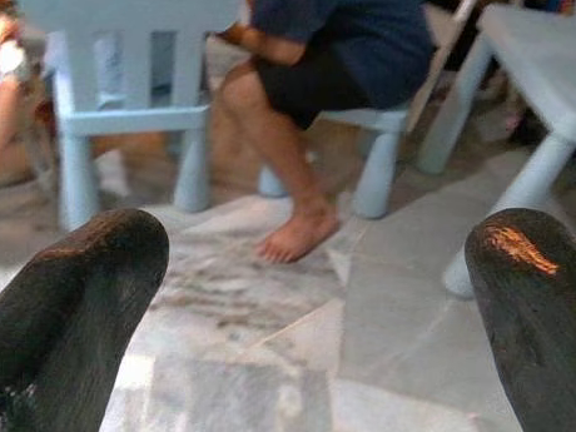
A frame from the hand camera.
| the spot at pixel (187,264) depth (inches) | 41.1 |
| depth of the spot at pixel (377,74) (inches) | 39.6 |
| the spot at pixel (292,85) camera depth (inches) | 38.2 |
